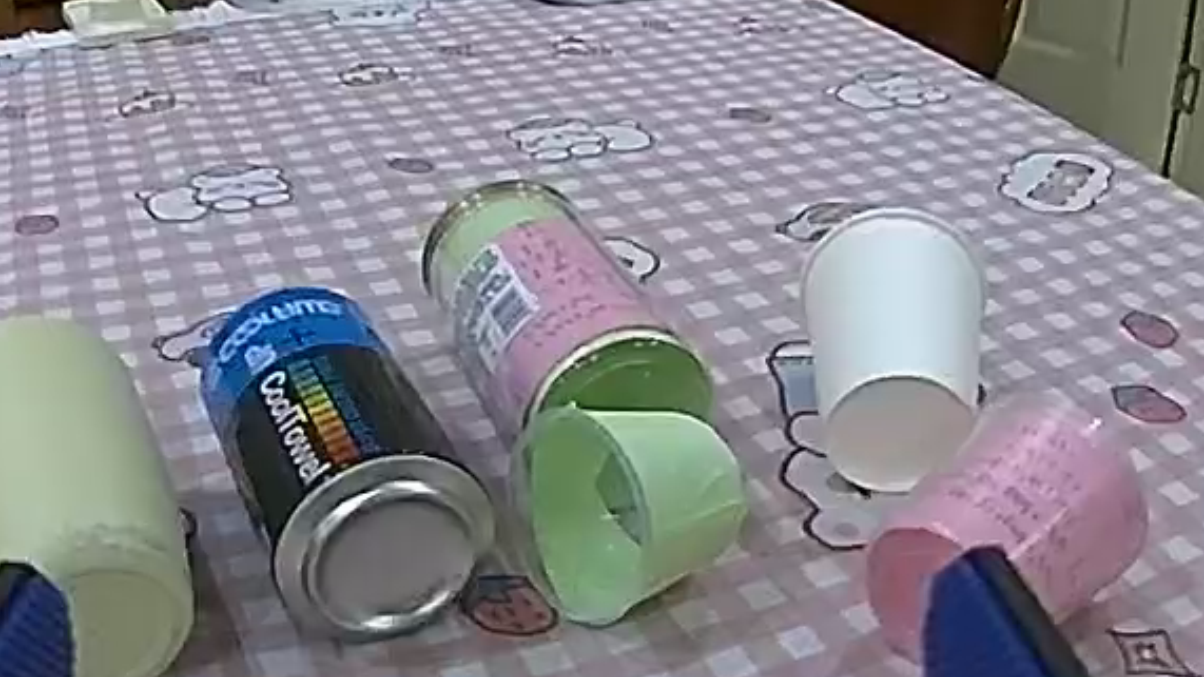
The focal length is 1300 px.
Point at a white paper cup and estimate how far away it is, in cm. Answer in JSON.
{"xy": [897, 289], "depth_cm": 43.8}
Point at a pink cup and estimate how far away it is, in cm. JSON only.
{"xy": [1036, 490], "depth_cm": 33.5}
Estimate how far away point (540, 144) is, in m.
0.727
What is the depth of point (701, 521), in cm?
36.3
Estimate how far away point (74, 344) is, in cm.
38.3
